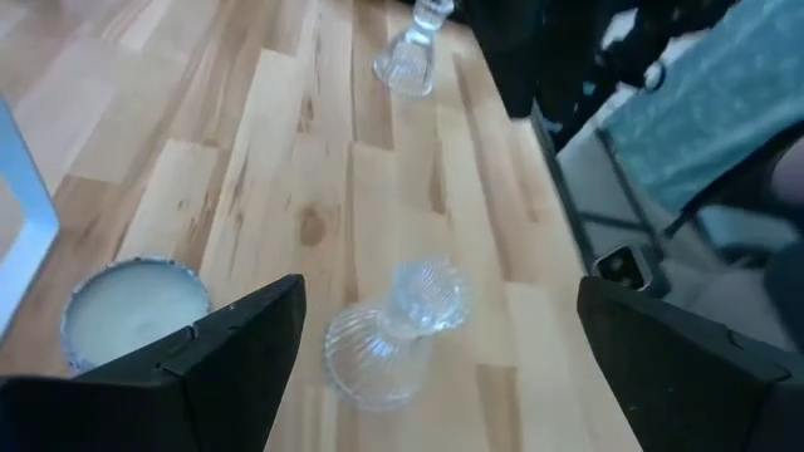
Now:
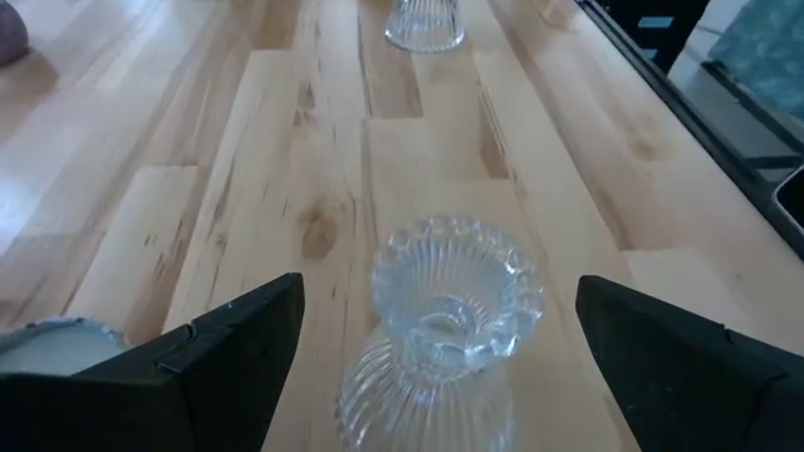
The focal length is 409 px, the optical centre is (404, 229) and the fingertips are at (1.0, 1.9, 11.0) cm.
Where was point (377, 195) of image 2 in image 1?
[355, 206]
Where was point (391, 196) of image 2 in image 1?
[365, 210]
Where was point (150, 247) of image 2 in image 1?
[183, 210]
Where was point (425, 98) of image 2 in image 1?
[396, 135]
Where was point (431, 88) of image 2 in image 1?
[402, 128]
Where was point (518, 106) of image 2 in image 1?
[460, 162]
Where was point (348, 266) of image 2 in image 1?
[332, 256]
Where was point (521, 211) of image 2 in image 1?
[450, 241]
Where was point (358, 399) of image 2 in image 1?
[343, 337]
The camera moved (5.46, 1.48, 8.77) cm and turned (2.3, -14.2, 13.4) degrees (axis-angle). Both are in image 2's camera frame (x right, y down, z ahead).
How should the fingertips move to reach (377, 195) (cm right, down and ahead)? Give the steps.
Match in image 1: (355, 206)
Lens distortion: small
Without the rotation = (355, 206) rotated by (-2.3, 14.2, -13.4) degrees = (454, 222)
Shift in x = 454 − 377 = 77 px
Pixels from centre = 454 − 404 = 50 px
Depth = (focal length × move right − pixels from centre × move ahead) ÷ shift = (409 × 5.46 − 50 × 8.77) ÷ 77 = (2233.14 − 438.5) ÷ 77 = 1794.64 ÷ 77 = 23.3 cm
Right of the camera = (x − centre x) × depth ÷ focal length = (377 − 404) × 23.3 ÷ 409 = -1.5 cm
Down from the camera = (y − centre y) × depth ÷ focal length = (195 − 229) × 23.3 ÷ 409 = -1.9 cm
Offset = (right, down, depth) − fingertips = (-1.5, -1.9, 23.3) − (1.0, 1.9, 11.0) = (-2.5, -3.8, 12.3) cm
Between the fingers? no
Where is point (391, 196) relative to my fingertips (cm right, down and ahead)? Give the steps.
Match in image 1: (365, 210)
Lens distortion: small
Without the rotation = (365, 210) rotated by (-2.3, 14.2, -13.4) degrees = (465, 224)
Shift in x = 465 − 391 = 74 px
Pixels from centre = 465 − 404 = 61 px
Depth = (focal length × move right − pixels from centre × move ahead) ÷ shift = (409 × 5.46 − 61 × 8.77) ÷ 74 = (2233.14 − 534.97) ÷ 74 = 1698.17 ÷ 74 = 22.9 cm
Right of the camera = (x − centre x) × depth ÷ focal length = (391 − 404) × 22.9 ÷ 409 = -0.7 cm
Down from the camera = (y − centre y) × depth ÷ focal length = (196 − 229) × 22.9 ÷ 409 = -1.8 cm
Offset = (right, down, depth) − fingertips = (-0.7, -1.8, 22.9) − (1.0, 1.9, 11.0) = (-1.7, -3.7, 11.9) cm
Between the fingers? no
